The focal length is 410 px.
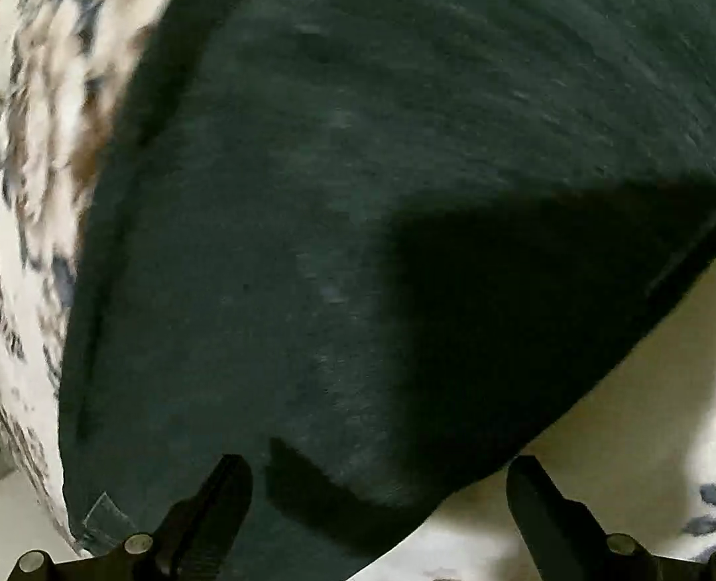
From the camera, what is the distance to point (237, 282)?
0.429ft

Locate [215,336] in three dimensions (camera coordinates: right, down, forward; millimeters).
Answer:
(-52, 16, 140)

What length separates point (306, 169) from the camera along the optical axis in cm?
11.0

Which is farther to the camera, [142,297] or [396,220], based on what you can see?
[142,297]

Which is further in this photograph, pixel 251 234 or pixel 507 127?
pixel 251 234

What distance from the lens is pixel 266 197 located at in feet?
0.390

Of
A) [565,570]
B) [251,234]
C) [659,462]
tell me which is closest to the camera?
[565,570]

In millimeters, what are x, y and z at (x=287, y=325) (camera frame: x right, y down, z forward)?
(-22, 11, 125)

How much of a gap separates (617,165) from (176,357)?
0.161 meters

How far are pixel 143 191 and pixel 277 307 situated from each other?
0.077m

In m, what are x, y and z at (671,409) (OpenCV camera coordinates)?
(0.081, 0.028, 0.078)

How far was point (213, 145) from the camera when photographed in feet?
0.404

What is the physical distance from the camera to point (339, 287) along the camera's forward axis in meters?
0.115

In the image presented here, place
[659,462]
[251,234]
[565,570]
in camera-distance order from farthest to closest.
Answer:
1. [251,234]
2. [659,462]
3. [565,570]

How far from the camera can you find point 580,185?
0.263 feet

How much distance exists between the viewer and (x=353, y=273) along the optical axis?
4.40 inches

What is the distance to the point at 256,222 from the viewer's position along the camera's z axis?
123 millimetres

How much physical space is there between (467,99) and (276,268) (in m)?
0.073

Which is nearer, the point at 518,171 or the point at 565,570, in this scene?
the point at 565,570

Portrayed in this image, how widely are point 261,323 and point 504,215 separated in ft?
0.268

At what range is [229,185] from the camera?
0.124 meters

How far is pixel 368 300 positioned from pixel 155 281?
91 millimetres

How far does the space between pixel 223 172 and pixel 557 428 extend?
0.127m
